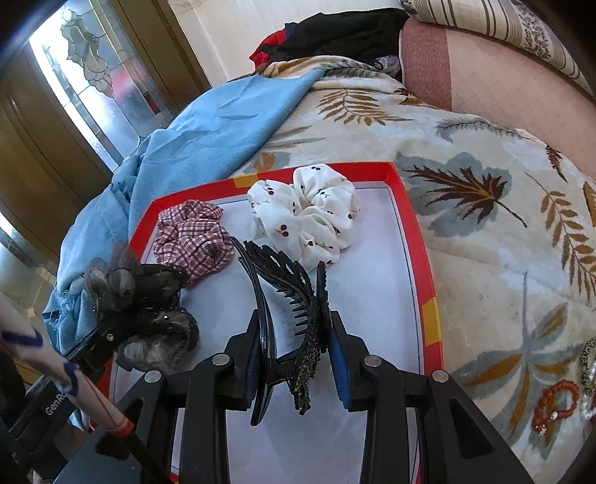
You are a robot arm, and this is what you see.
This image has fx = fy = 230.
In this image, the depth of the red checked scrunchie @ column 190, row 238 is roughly 16.6 cm.
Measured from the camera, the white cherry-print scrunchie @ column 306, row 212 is 15.4 cm away.
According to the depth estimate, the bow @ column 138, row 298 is 12.1 cm from the camera.
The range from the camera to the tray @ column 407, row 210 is 14.9 cm.
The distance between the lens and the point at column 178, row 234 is 17.2 cm.
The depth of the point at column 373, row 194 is 18.5 cm.
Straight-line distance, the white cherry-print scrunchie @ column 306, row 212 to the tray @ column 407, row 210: 7.4 cm.
